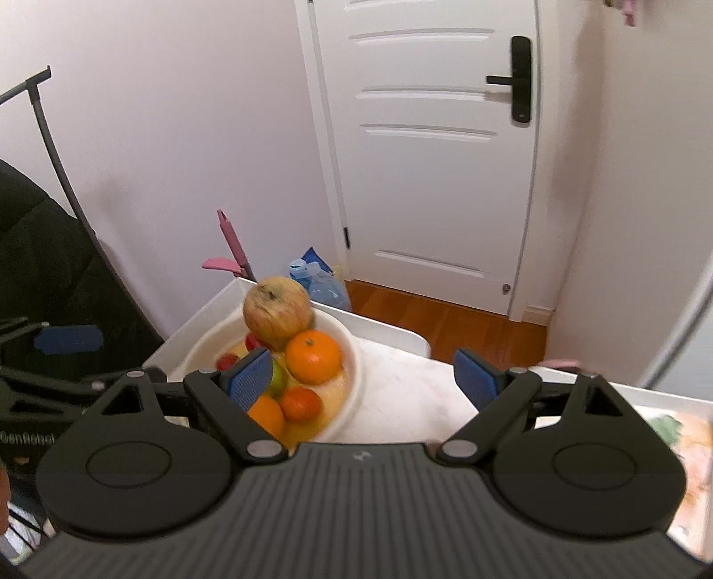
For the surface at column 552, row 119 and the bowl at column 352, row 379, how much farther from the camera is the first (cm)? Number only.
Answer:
48.5
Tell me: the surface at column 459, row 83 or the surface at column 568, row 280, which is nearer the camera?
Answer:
surface at column 459, row 83
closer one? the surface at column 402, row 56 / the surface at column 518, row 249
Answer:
surface at column 402, row 56
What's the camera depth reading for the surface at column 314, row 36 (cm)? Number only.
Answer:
96.5
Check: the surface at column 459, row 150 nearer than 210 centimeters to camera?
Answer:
yes
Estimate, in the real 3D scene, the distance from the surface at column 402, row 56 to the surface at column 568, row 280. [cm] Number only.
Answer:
95.6
